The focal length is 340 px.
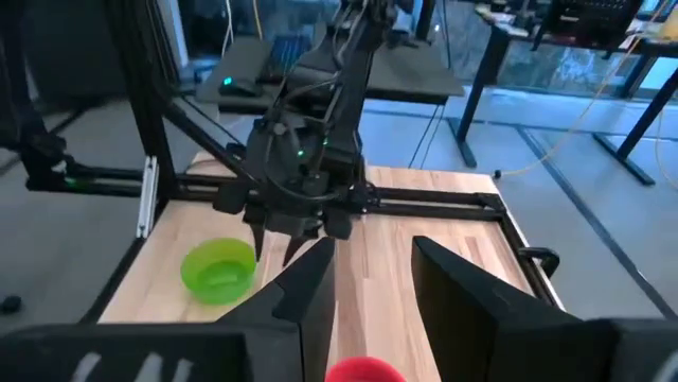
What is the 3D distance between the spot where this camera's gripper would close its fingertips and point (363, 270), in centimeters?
53.8

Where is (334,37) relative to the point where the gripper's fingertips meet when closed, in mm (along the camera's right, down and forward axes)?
(-25, -221, 341)

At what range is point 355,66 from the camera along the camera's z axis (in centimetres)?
44.3

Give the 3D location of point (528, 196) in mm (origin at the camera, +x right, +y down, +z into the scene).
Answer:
(1268, 35, 2361)

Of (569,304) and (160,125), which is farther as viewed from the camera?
(569,304)

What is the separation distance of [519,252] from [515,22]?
2054 millimetres

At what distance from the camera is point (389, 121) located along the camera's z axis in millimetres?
3054

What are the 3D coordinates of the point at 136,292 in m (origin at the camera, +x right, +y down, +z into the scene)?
(-0.337, 0.162, 0.547)

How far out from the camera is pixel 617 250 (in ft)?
6.62

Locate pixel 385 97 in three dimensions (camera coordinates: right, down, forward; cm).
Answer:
(11.8, -27.6, 100.1)

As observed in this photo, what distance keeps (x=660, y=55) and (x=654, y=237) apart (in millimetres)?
1144

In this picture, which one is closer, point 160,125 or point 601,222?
point 160,125

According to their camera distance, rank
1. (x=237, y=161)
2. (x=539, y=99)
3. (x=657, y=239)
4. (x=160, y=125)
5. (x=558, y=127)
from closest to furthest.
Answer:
1. (x=160, y=125)
2. (x=237, y=161)
3. (x=657, y=239)
4. (x=558, y=127)
5. (x=539, y=99)

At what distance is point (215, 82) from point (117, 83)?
224.7cm

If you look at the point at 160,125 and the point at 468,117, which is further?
the point at 468,117

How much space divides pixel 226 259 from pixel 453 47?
3233 mm

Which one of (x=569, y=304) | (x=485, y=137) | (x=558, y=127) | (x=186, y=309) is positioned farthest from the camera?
(x=558, y=127)

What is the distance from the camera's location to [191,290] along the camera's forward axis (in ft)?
1.74

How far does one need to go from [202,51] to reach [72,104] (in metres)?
1.16

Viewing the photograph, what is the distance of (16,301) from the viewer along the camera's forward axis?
1372 mm

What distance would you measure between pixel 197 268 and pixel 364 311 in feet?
0.95

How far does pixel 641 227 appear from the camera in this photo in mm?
2221

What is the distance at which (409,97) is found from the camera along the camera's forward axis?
3.278ft

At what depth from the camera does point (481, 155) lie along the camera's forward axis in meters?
2.74

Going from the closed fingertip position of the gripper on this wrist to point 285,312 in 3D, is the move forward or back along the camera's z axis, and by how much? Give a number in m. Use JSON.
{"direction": "back", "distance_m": 0.049}

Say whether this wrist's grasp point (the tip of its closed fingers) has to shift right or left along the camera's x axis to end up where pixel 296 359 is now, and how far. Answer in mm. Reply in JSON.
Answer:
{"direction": "left", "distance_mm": 18}

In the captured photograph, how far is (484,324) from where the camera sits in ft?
0.20
